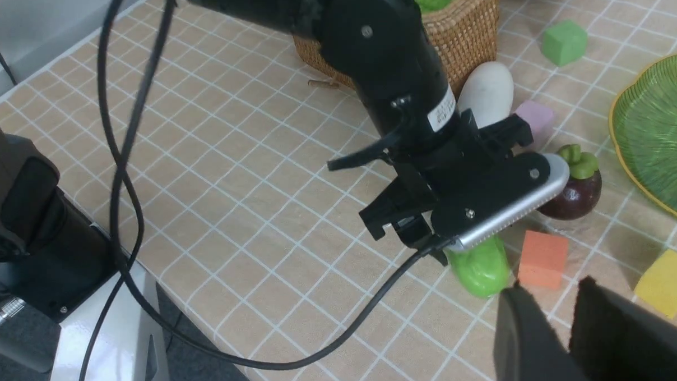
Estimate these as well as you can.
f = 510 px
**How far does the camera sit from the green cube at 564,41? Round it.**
Looks like 23 inches.

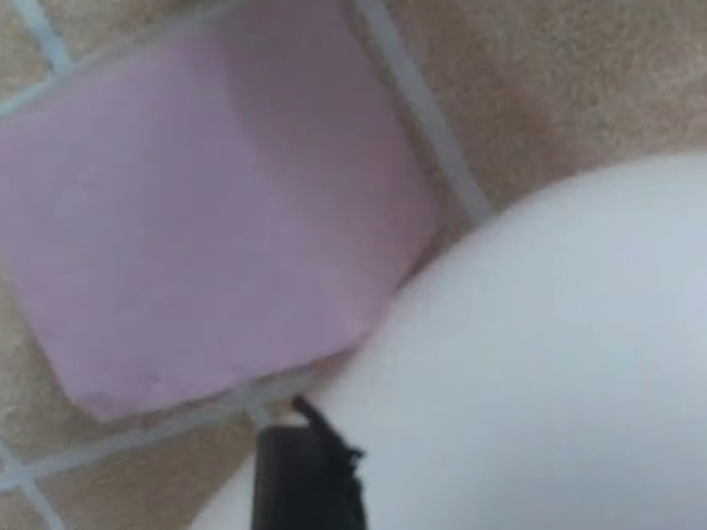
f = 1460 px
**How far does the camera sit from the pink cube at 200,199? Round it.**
Looks like 6 inches.

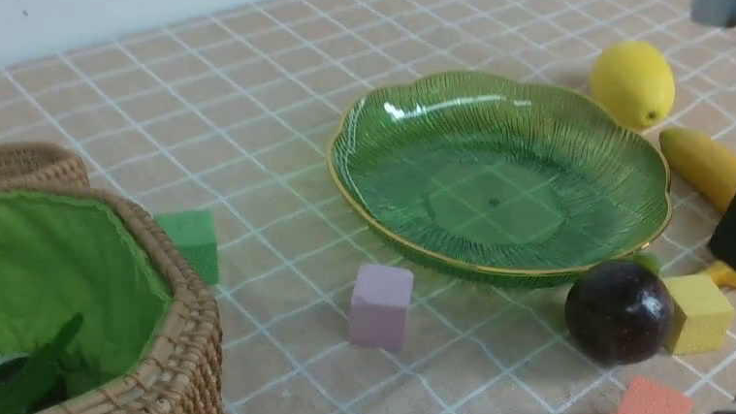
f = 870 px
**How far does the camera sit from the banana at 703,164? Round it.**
Looks like 25 inches.

